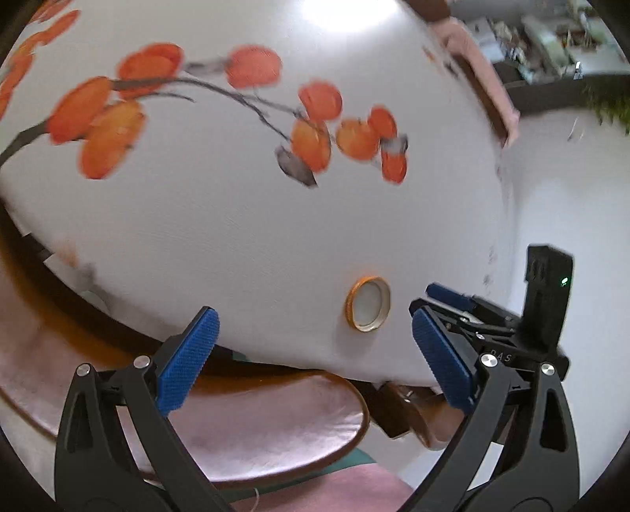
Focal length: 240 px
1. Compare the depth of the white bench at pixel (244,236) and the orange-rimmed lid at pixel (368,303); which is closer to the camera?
The white bench.
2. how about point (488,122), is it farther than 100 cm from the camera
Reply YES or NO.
NO.
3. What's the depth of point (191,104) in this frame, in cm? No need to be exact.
14 cm.
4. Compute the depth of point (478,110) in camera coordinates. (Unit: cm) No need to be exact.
49 cm.
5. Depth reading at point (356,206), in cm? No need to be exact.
22 cm.
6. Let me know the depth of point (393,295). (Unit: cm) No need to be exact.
25 cm.
